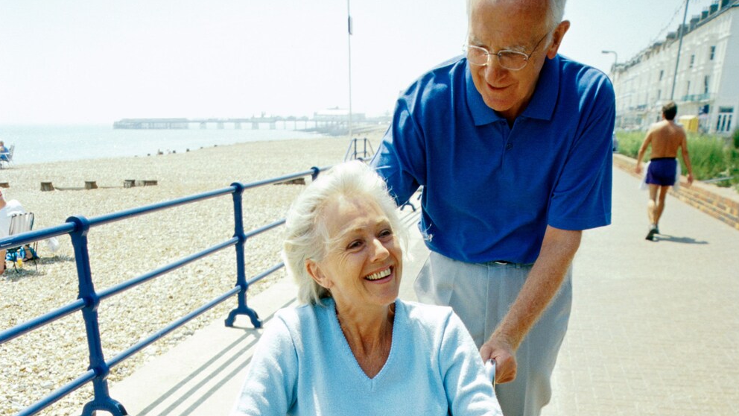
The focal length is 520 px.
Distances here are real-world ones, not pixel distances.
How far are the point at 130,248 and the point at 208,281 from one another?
290 cm

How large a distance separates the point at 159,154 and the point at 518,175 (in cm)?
4226

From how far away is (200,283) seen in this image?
6.13 m

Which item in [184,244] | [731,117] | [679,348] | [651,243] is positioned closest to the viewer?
[679,348]

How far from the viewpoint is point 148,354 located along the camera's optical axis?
4.08m

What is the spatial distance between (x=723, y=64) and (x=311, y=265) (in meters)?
60.2

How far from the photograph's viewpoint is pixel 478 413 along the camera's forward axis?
1.30m

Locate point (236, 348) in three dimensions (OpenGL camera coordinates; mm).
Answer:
(-925, -977, -3588)

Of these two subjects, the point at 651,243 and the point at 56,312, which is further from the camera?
the point at 651,243

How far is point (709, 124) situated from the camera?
48.4m

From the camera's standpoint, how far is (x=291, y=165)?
24.6 m

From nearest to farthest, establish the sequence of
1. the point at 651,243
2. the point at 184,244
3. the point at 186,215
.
the point at 651,243
the point at 184,244
the point at 186,215

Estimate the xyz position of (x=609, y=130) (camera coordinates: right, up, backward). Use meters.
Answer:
(0.67, 0.22, -1.44)

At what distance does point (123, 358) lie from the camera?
2.71 m

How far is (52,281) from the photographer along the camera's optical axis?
6.66m

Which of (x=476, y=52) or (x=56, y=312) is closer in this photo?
(x=476, y=52)

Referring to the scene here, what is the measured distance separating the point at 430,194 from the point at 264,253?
629cm

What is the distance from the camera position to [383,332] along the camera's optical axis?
4.90ft

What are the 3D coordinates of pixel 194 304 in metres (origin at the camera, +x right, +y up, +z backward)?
(-1.84, -1.01, -5.42)

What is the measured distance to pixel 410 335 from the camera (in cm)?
143

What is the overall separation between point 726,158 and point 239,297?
11.8 meters

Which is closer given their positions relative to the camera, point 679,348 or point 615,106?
point 615,106

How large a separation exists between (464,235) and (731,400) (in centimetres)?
237
